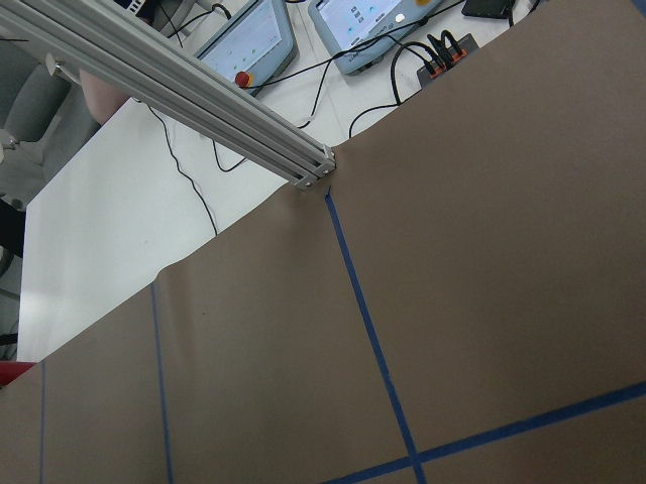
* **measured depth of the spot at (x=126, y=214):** 116.8 centimetres
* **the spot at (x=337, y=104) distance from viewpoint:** 81.9 centimetres
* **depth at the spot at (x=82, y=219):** 130.9 centimetres
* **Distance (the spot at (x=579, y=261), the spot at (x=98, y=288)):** 108.4 centimetres
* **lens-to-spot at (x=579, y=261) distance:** 43.4 centimetres
